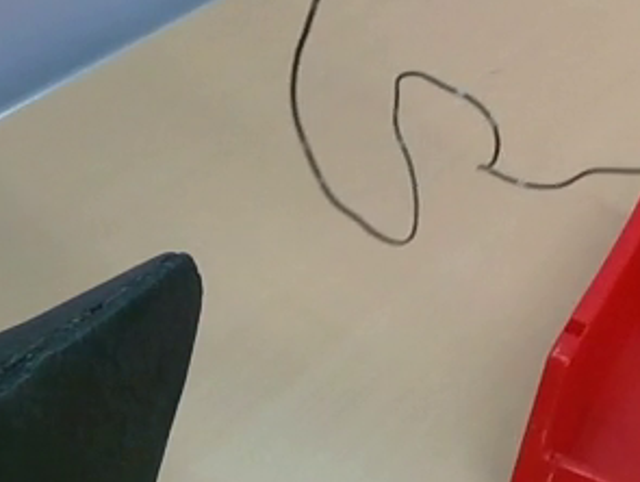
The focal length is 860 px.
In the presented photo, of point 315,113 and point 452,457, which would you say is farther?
point 315,113

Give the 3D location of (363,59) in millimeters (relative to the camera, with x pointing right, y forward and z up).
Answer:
(30, 588, 125)

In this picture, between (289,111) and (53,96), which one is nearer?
(289,111)

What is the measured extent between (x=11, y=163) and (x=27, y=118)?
0.145 feet

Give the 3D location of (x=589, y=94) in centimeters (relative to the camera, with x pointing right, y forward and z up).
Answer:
(17.2, 52.8, 9.3)

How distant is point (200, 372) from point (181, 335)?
1.004 ft

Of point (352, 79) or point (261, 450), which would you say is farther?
point (352, 79)

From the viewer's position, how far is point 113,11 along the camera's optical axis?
2.245 ft

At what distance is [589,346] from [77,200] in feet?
1.08

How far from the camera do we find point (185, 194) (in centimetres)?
53.1

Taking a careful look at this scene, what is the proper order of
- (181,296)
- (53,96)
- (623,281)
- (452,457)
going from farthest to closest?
(53,96), (452,457), (623,281), (181,296)

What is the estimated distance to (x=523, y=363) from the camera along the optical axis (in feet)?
1.36

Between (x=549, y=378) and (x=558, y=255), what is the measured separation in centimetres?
13.7

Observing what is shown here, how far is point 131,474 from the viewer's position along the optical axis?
0.425 feet

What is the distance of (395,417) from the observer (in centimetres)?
41.1

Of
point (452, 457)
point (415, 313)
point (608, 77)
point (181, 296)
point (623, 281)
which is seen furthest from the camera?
point (608, 77)

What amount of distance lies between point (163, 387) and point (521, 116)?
1.398ft

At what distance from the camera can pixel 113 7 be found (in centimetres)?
68.3

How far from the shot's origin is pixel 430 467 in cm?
39.2

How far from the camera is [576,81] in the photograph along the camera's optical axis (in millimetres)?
539

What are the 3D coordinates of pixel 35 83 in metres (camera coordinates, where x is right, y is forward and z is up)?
(-0.209, 0.676, 0.119)

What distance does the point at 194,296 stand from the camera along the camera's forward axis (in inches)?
6.09

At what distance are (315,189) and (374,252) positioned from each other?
62 millimetres
